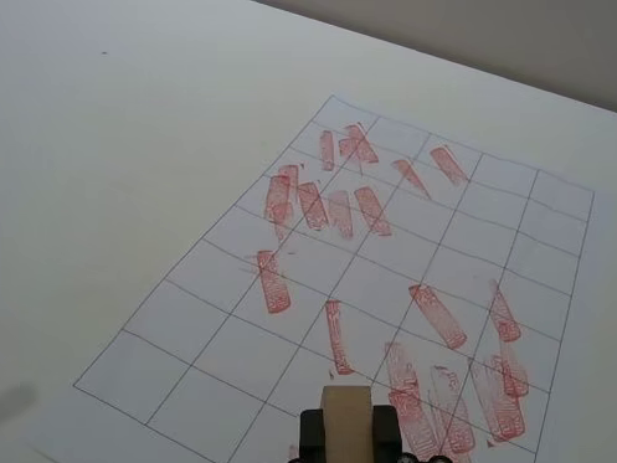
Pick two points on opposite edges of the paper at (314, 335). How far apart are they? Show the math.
True span ≈ 20.4 cm
Endpoints: (160, 282), (543, 416)
Span in the image = sqrt((543 - 160)^2 + (416 - 282)^2) = 406 px
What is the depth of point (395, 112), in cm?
35.0
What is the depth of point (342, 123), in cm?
33.8
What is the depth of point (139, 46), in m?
0.371
